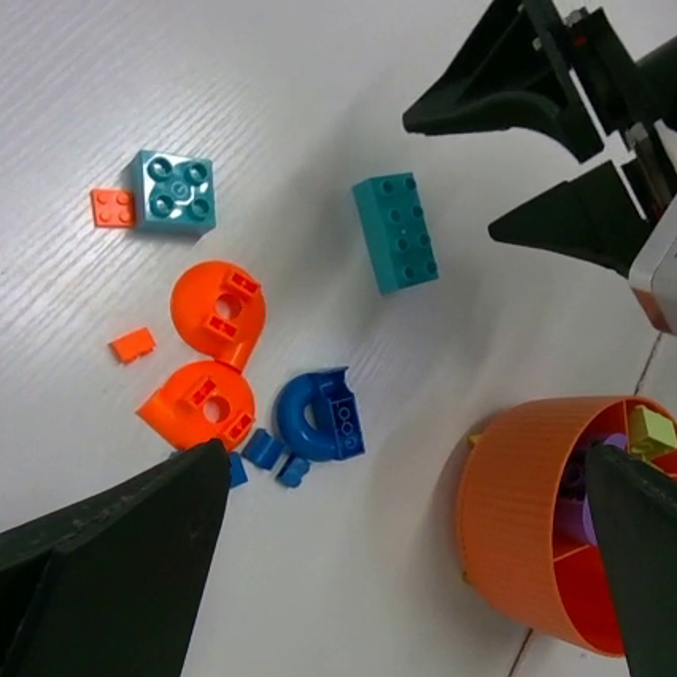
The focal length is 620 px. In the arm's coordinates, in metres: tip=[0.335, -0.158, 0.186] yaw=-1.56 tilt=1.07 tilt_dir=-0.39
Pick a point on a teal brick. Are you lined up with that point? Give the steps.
Teal brick: at (399, 245)
Spot straight below the gripper: (194, 445)
Offset right in the image: about 0.106 m
Offset up in the image: about 0.111 m
Image right, in the arm's axes = (cos(yaw), sin(yaw)) = (cos(-1.56), sin(-1.56)) = (0.011, -1.000)
Image up, in the arm's axes = (-sin(yaw), cos(yaw)) = (1.000, 0.011)
Move = offset right * image right + offset up * image up = 0.106 * (0.011, -1.000) + 0.111 * (1.000, 0.011) = (0.112, -0.105) m
New position = tip + move = (0.335, -0.158) + (0.112, -0.105) = (0.447, -0.263) m
Length of the move = sqrt(0.112^2 + (-0.105)^2) = 0.154 m
Lined up (within 0.02 m)? 0.154 >= 0.02, so no
